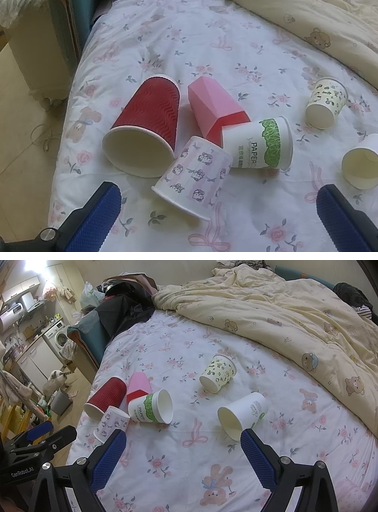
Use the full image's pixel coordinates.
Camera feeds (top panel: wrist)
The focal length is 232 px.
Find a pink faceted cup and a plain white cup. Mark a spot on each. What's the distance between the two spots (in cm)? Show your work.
Pink faceted cup: pixel (213, 107), depth ≈ 29.3 cm
Plain white cup: pixel (365, 161), depth ≈ 28.5 cm
Difference in the image plane ≈ 23.5 cm
Depth difference = 29.3 − 28.5 = 0.8 cm
Straight-line distance = √(difference in the image plane² + depth difference²) = √(23.5² + 0.8²) = 23.5 cm
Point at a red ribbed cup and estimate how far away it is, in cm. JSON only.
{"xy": [145, 126], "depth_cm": 23.4}
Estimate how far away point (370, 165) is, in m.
0.280
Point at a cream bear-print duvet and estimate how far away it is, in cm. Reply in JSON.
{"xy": [348, 2], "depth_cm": 71.9}
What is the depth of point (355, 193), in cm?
29.8
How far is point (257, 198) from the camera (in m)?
0.284
